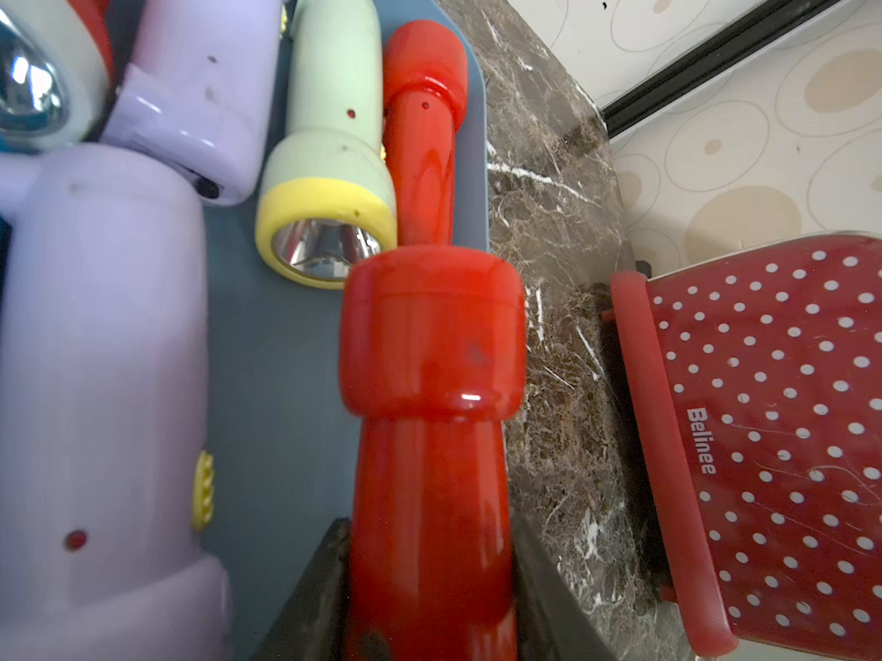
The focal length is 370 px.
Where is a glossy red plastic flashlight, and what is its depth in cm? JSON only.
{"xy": [432, 340], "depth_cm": 7.2}
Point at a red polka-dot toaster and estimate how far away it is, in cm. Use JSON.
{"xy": [793, 345], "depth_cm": 24.6}
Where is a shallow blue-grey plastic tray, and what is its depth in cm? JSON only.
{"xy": [282, 423], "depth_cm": 12.9}
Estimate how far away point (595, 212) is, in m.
0.388
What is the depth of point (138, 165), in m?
0.085
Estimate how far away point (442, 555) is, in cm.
6.7
